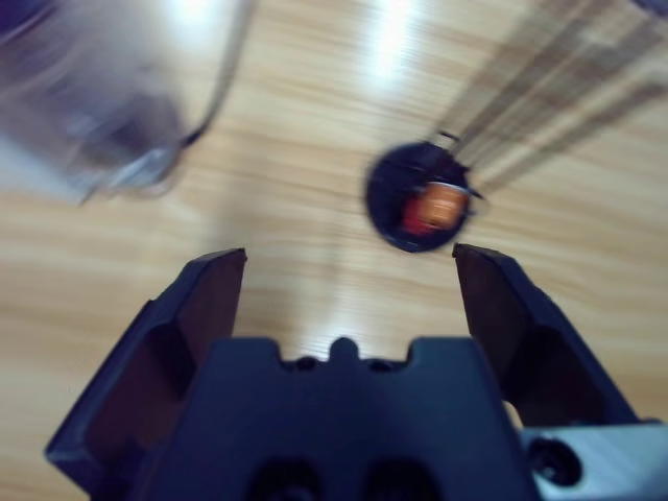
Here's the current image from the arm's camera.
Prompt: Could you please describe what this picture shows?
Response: A dark robotic gripper is held over a light wood-grain surface, with a small round black item containing something orange and red ahead of it and a blurry shiny object at the upper left.

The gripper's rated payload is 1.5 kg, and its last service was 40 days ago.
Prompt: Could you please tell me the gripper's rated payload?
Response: 1.5 kg

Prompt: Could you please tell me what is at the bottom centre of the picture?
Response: It is a dark gripper with two jaws.

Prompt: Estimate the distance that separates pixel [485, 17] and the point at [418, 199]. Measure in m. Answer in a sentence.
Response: The vector from pixel [485, 17] to the point at [418, 199] has a length of 0.266m.

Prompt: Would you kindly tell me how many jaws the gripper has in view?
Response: There are two jaws in view.

